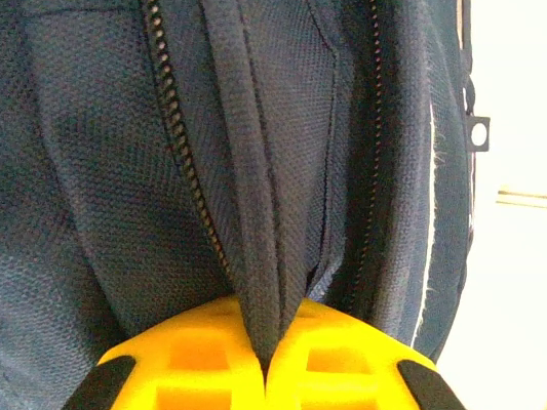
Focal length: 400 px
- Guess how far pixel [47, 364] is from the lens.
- 78 millimetres
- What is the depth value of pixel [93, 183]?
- 69 millimetres
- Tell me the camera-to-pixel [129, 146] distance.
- 68 millimetres
